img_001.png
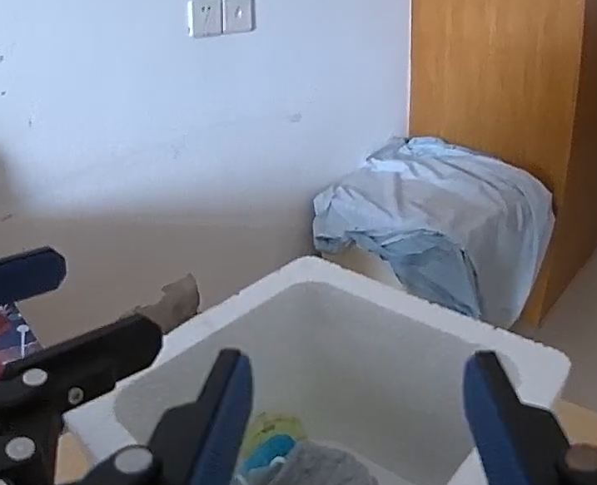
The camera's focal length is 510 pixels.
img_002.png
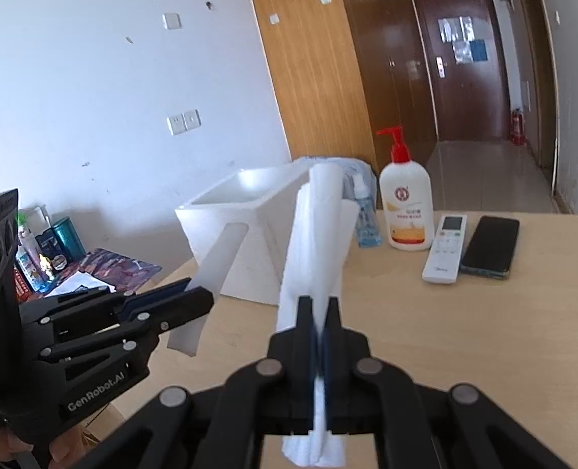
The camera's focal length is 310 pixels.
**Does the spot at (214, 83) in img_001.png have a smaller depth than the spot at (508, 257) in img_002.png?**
No

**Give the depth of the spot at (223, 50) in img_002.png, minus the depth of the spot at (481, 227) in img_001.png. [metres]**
0.22

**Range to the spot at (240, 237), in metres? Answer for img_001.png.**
1.36

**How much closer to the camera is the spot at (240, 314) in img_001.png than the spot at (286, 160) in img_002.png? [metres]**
1.74

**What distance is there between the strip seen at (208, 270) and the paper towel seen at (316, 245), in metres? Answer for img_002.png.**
0.11

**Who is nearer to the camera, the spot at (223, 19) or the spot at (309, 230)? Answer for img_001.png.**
spot at (223, 19)

